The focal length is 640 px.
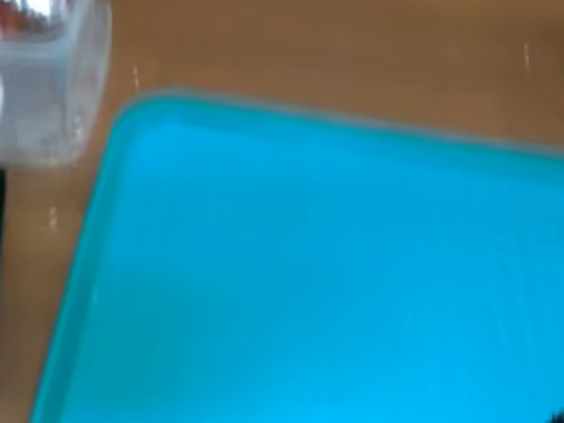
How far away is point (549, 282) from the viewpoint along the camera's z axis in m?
0.47

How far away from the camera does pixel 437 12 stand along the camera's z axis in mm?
640

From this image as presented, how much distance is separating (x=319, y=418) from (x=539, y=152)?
310mm

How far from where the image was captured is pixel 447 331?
426mm

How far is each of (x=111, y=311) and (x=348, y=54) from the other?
12.69 inches

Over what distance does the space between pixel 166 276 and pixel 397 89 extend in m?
0.28

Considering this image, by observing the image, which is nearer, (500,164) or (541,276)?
(541,276)

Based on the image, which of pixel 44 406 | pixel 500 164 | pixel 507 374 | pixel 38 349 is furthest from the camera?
pixel 500 164

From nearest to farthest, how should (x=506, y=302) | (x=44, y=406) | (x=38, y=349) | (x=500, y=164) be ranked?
(x=44, y=406), (x=38, y=349), (x=506, y=302), (x=500, y=164)

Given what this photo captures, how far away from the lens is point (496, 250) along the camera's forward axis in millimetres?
473

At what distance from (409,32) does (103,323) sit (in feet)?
1.32

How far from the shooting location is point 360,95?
0.55 m

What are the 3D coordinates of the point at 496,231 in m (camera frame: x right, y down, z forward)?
(0.158, 0.014, 0.484)

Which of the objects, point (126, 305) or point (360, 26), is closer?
point (126, 305)

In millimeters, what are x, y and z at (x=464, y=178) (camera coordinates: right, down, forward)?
(142, -26, 510)

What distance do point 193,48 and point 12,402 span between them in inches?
12.77

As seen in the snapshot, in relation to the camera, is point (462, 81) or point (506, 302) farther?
point (462, 81)

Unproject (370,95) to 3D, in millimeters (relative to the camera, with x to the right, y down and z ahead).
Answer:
(74, -99, 550)

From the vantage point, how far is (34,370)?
361 millimetres

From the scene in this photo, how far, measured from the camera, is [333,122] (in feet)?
1.64

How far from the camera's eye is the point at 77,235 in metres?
0.42

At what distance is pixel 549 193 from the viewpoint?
516 millimetres
